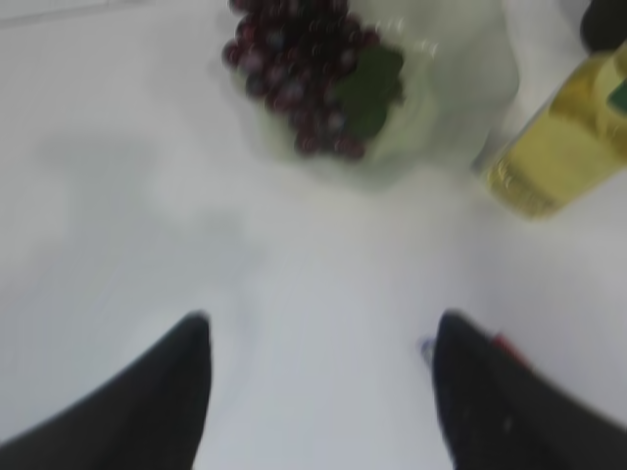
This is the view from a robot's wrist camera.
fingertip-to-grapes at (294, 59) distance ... 288 millimetres
